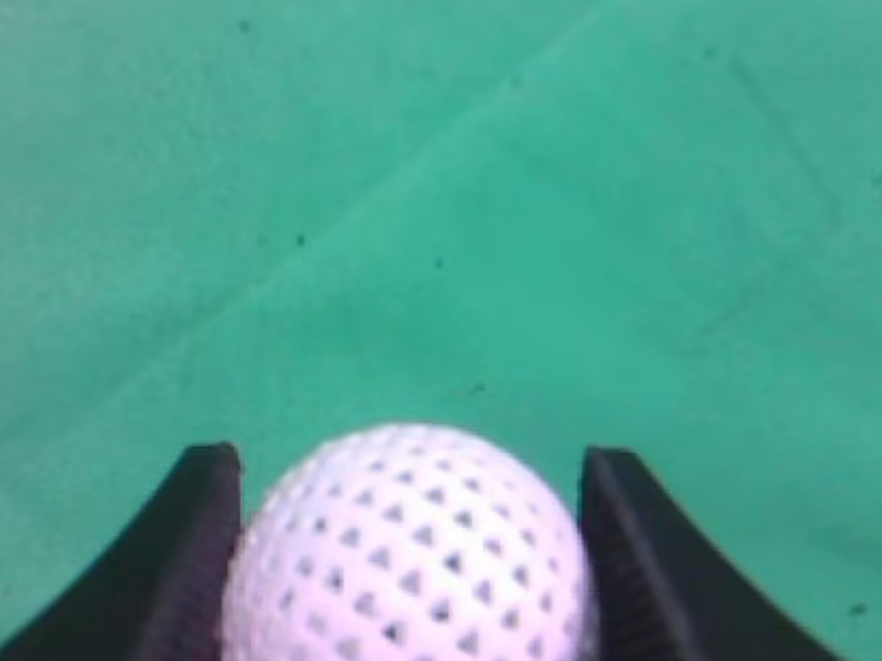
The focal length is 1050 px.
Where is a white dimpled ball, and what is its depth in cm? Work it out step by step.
Location: (408, 619)
Opposite edges: (224, 613), (595, 613)
Size in pixels = 595 - 224 = 371 px
Real size ~ 3.5 cm
Distance = focal length * real size / size in pixels = 1050 * 3.5 / 371 = 9.9 cm
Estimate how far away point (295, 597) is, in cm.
9.3
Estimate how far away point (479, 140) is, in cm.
14.7
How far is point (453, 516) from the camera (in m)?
0.094
